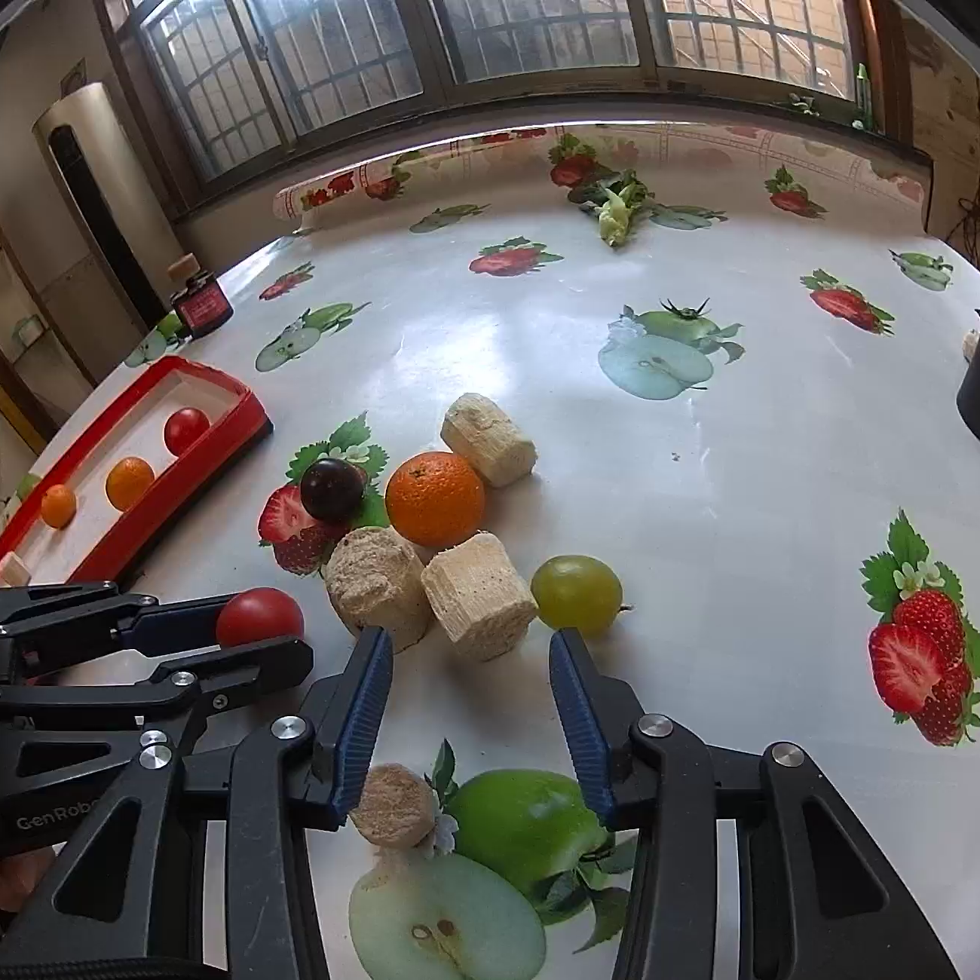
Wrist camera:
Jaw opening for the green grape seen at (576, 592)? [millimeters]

It's about 27 mm across.

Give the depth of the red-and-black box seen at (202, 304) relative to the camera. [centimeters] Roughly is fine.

40 cm.

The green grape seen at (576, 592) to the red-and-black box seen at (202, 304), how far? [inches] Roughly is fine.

19 in

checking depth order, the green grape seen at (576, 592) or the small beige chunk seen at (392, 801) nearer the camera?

Pretty sure it's the small beige chunk.

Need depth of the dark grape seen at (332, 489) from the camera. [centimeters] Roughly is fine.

Around 19 cm.

